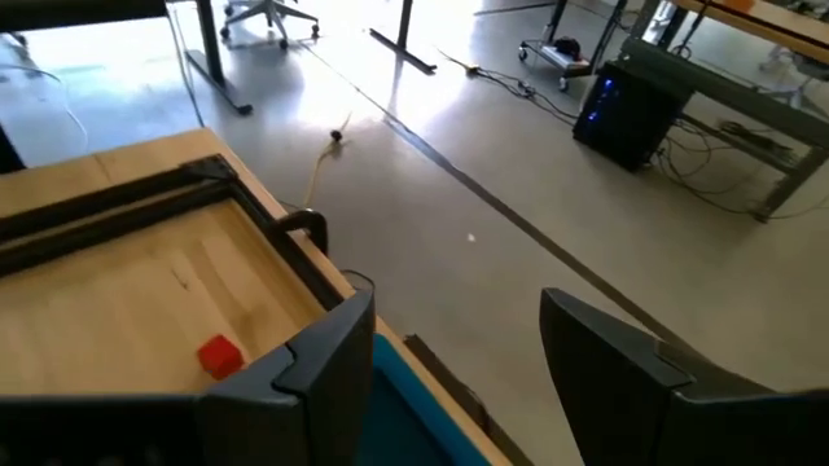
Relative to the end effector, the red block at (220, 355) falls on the left.
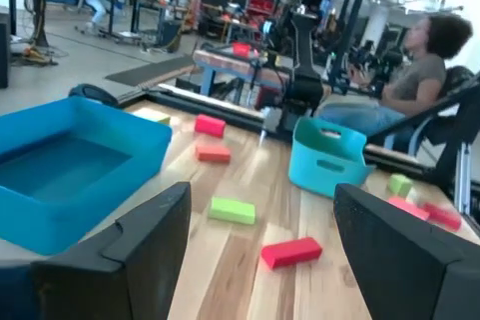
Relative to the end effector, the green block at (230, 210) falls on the left.
